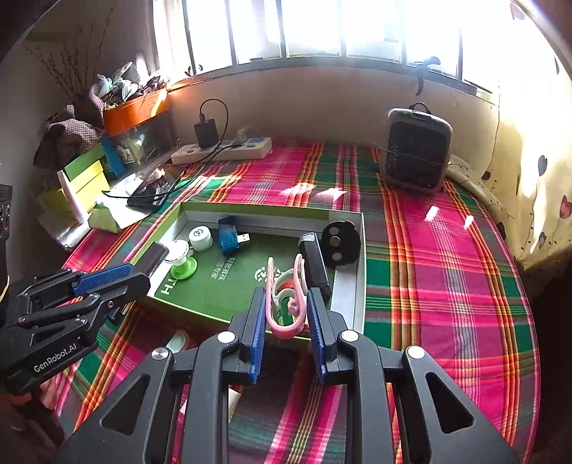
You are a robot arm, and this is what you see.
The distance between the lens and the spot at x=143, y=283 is 13.6 cm.
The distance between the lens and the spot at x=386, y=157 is 30.9 cm.
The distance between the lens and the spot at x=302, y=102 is 45.4 cm.
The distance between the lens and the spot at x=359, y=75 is 36.7 cm.
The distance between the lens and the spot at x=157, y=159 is 56.8 cm.
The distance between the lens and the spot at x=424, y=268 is 21.2 cm.
